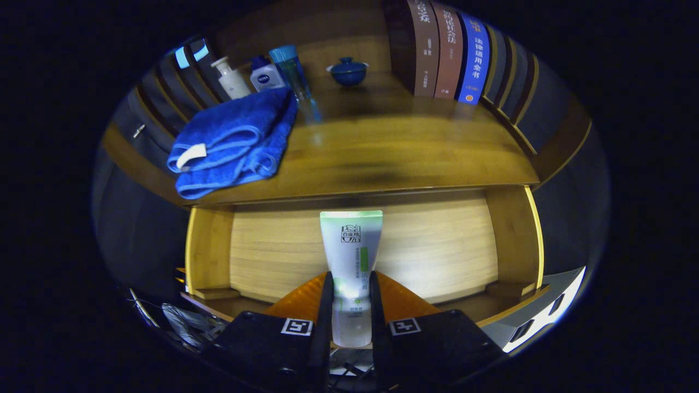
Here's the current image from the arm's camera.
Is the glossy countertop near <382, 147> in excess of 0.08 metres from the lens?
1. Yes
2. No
1

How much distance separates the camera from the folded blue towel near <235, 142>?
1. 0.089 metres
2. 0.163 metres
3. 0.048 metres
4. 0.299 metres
2

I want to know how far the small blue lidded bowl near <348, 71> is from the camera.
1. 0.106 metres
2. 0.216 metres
2

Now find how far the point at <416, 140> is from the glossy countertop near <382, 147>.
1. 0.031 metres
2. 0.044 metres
2

